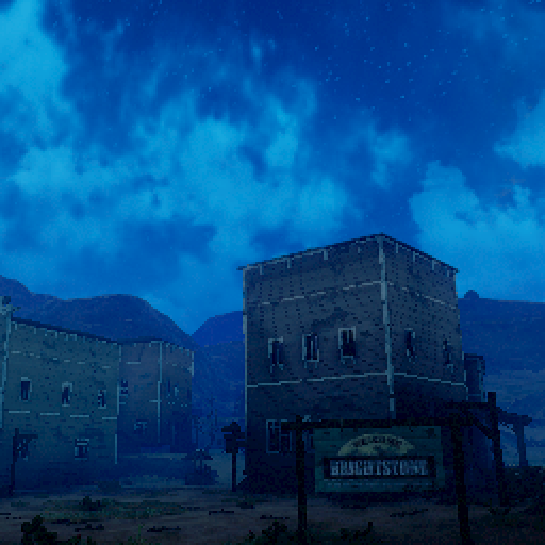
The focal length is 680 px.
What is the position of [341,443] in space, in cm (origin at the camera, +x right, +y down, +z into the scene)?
(127, 322, 1300)

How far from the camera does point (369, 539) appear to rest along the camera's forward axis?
1255cm

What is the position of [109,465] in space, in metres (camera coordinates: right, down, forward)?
(-13.00, 15.25, 54.11)

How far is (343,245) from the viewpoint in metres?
32.0

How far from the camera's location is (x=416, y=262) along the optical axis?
33.5 m

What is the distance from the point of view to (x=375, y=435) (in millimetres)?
12967

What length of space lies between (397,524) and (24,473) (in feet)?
121

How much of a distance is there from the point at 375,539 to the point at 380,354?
55.1 ft

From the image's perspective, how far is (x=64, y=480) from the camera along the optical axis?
4983cm

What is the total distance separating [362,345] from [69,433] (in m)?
29.2

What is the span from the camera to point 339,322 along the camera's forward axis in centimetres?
3141

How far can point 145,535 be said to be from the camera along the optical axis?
14.5 metres

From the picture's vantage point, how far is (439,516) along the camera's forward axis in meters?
16.5

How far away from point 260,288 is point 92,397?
2483 cm

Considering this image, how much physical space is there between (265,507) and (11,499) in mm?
16357

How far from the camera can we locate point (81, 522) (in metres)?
17.4

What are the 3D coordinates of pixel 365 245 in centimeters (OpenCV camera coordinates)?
(418, -123, 3135)
